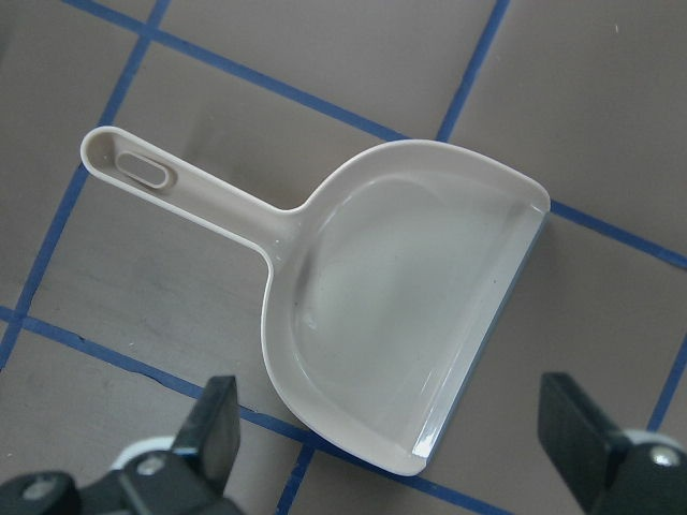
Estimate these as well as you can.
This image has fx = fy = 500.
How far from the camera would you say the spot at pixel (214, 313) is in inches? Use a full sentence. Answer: From the lens, the spot at pixel (214, 313) is about 14.9 inches away.
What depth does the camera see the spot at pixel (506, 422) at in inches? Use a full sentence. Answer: The spot at pixel (506, 422) has a depth from the camera of 15.1 inches.
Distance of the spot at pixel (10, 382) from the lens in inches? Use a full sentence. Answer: Relative to the camera, the spot at pixel (10, 382) sits at a depth of 14.7 inches.
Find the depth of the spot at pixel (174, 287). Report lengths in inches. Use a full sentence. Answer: Measured from the camera, the spot at pixel (174, 287) is 14.9 inches away.
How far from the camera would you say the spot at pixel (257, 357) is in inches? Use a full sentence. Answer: The camera is separated from the spot at pixel (257, 357) by 15.0 inches.
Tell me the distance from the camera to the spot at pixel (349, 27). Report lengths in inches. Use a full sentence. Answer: From the viewpoint of this photo, the spot at pixel (349, 27) is 15.1 inches away.
